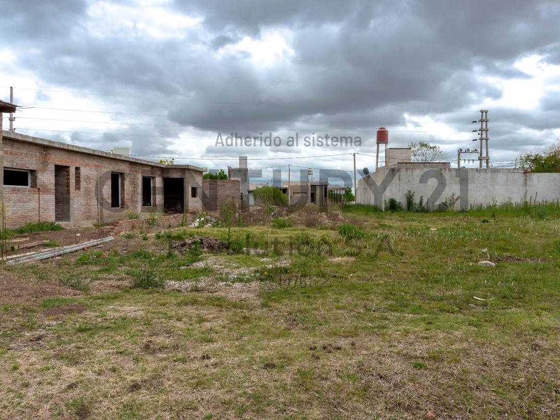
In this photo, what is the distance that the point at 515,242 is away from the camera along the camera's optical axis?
8931mm

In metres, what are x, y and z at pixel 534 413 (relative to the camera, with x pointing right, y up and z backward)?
(1.58, -1.26, -2.37)

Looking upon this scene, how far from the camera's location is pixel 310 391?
2.63 meters

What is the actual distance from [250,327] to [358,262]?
3881 millimetres

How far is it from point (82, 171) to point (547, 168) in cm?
3827

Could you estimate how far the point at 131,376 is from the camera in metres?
2.84

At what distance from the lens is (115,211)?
17905mm

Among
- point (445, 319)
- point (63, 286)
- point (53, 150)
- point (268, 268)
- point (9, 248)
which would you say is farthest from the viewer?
point (53, 150)

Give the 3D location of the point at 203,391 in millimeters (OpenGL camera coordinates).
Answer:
(-518, -1233, -2634)

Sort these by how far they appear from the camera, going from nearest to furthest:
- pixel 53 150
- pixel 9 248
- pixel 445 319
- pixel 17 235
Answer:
pixel 445 319
pixel 9 248
pixel 17 235
pixel 53 150

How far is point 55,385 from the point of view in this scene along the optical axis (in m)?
2.72

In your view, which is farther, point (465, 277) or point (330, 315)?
point (465, 277)

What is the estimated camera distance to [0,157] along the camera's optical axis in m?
11.7

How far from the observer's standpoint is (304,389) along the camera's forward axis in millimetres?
2667

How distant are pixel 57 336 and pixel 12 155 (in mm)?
11160

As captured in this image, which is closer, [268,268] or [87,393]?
[87,393]

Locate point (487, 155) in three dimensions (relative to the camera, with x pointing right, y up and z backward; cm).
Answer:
(2118, 559, -3912)

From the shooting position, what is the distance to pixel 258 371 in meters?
2.92

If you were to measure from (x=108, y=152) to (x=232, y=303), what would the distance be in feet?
46.4

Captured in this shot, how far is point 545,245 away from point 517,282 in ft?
11.8

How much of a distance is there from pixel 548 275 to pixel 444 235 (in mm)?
4411

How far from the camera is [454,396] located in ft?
8.40

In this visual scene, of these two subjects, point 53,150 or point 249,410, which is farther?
point 53,150
